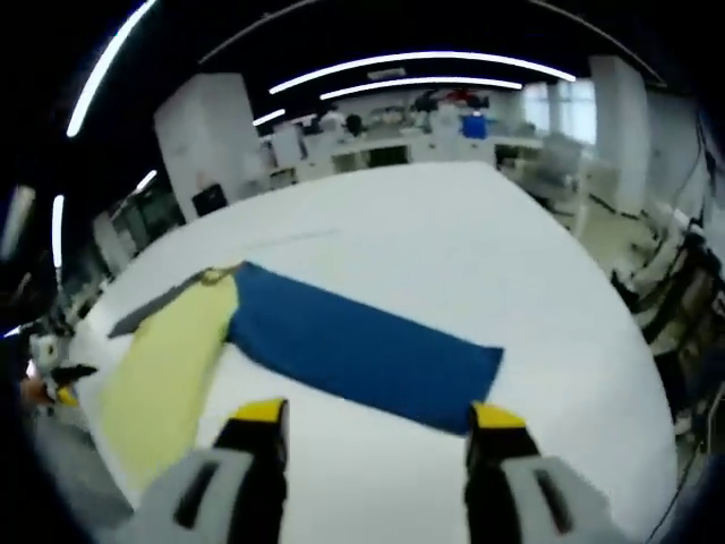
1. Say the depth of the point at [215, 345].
0.257 meters.
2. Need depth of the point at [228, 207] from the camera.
1.074 meters.
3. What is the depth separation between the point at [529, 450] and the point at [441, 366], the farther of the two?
0.138 meters.
